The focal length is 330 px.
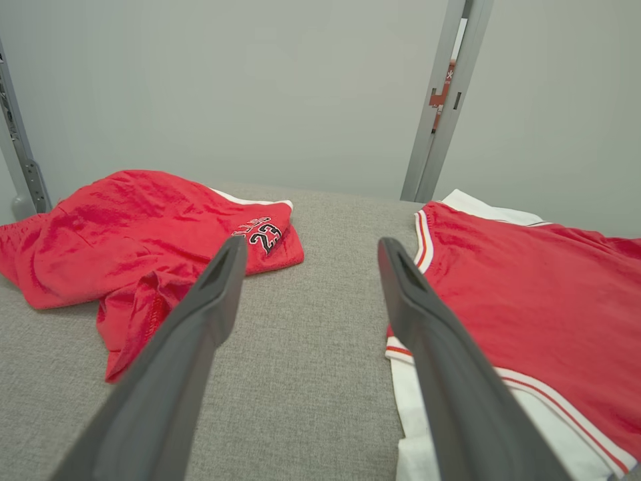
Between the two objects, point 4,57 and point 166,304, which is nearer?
point 166,304

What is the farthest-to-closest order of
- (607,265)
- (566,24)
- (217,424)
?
(566,24), (607,265), (217,424)

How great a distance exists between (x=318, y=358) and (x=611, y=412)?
19.3cm

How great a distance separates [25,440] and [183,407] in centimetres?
19.5

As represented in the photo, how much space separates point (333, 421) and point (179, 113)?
729 mm

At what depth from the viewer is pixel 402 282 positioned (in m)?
0.086

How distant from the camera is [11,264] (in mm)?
261

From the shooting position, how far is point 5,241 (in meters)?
0.275

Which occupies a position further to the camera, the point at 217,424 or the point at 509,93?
the point at 509,93

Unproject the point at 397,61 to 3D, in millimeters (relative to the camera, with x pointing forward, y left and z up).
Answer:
(648, -155, 361)

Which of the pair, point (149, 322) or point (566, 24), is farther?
point (566, 24)

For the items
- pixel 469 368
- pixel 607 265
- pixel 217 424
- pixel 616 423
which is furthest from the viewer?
pixel 607 265

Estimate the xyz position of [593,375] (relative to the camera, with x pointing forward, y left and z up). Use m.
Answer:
(0.234, -0.191, -0.095)

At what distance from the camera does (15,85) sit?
682 millimetres

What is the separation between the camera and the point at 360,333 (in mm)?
256

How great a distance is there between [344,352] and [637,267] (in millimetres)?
324

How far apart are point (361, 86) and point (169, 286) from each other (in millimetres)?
614

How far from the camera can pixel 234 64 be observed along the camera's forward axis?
657 mm

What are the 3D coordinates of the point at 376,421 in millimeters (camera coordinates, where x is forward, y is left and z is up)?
(206, -35, -112)

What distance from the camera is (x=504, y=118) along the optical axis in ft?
2.292

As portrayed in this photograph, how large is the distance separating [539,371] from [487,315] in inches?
2.07

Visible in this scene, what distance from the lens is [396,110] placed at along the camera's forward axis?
69.9 centimetres

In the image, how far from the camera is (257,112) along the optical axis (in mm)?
707
